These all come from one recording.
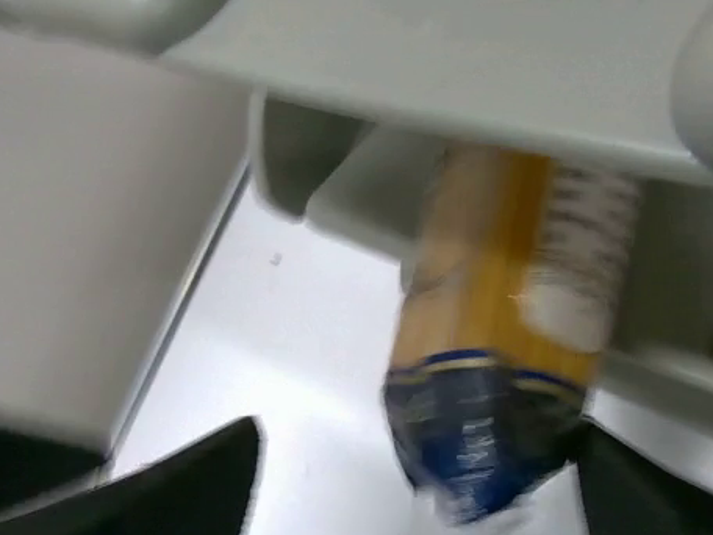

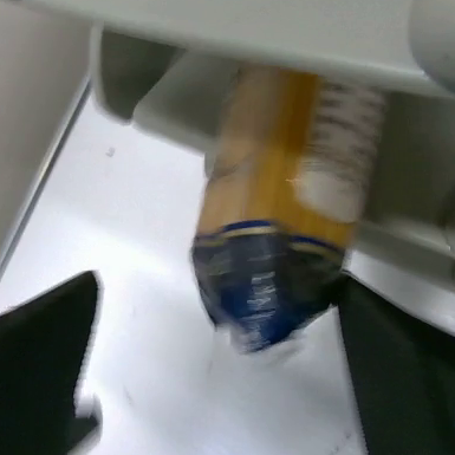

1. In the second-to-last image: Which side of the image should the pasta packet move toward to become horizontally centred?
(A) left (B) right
(A)
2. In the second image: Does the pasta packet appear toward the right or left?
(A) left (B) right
(B)
